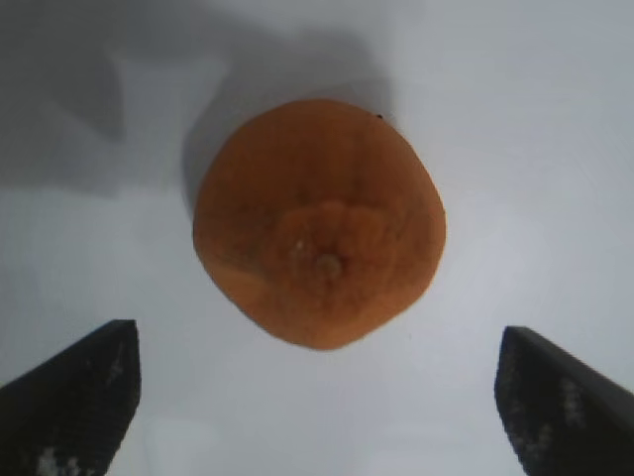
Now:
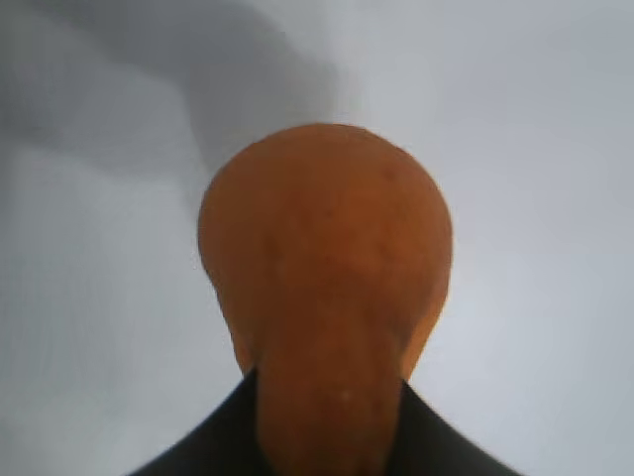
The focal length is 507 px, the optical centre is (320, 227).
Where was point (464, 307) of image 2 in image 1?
[615, 207]
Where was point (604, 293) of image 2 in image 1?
out of view
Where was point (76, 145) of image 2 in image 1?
out of view
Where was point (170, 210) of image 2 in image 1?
out of view
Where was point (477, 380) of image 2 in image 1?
[620, 342]
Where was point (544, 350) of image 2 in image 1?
out of view
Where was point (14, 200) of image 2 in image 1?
out of view
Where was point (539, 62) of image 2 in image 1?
out of view
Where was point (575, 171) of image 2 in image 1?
out of view
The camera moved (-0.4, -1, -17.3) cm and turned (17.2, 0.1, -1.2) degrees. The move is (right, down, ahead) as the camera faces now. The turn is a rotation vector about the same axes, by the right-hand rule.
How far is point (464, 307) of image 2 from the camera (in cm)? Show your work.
Match in image 1: (615, 207)
Lens distortion: small
Without the rotation = (615, 207) rotated by (-17.2, -0.1, 1.2) degrees = (623, 369)
Disparity in x = 623 - 464 = 159 px
Pixels from centre = 623 - 320 = 303 px
Depth = (focal length * move right - pixels from centre * move ahead) / disparity = (507 * (-0.4) - 303 * (-17.3)) / 159 = (-202.8 - (-5241.9)) / 159 = 5039.1 / 159 = 31.7 cm
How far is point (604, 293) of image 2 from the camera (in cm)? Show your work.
Match in image 1: out of view, so can't triangulate
Depth by eye ~ 31.7 cm
